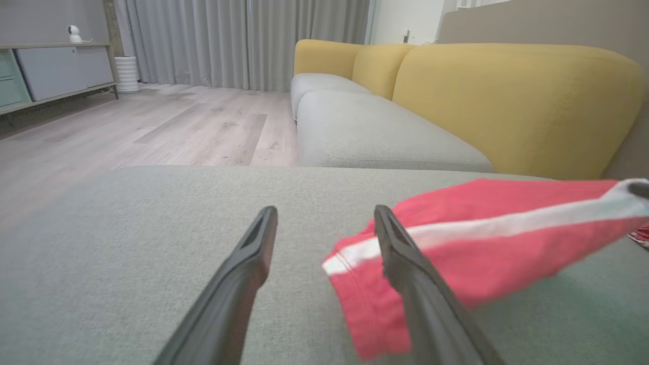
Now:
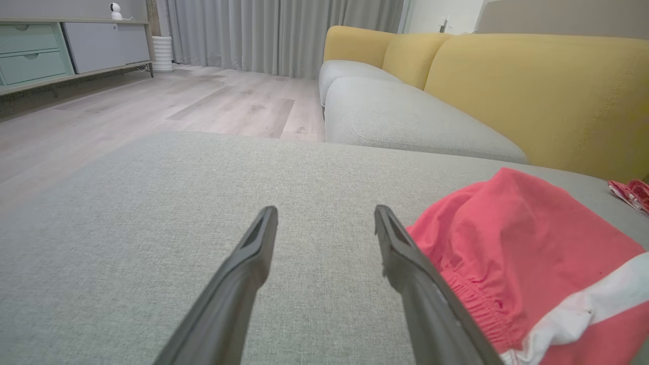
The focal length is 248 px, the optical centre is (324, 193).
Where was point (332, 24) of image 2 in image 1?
[300, 36]
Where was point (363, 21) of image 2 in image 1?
[331, 29]
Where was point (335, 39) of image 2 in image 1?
[303, 53]
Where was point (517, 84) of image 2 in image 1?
[477, 93]
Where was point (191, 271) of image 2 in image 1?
[140, 341]
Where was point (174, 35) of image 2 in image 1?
[139, 55]
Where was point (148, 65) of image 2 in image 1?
[112, 86]
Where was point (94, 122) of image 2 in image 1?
[54, 152]
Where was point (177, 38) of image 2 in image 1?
[142, 57]
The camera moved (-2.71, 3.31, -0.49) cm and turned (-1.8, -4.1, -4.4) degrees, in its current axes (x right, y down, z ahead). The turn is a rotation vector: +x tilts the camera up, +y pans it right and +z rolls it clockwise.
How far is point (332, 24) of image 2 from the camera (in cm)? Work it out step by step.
Match in image 1: (300, 36)
Lens distortion: small
Corrected for the turn = (300, 36) rotated by (1.8, 4.1, 4.4) degrees = (330, 25)
Disparity in x = 330 - 332 = -2 px, too small to triangulate
Estimated depth: about 320.6 cm
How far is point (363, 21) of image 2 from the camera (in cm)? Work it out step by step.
Match in image 1: (331, 29)
Lens distortion: small
Corrected for the turn = (331, 29) rotated by (1.8, 4.1, 4.4) degrees = (362, 18)
Disparity in y = 18 - 21 = -3 px, too small to triangulate
Estimated depth: about 320.7 cm
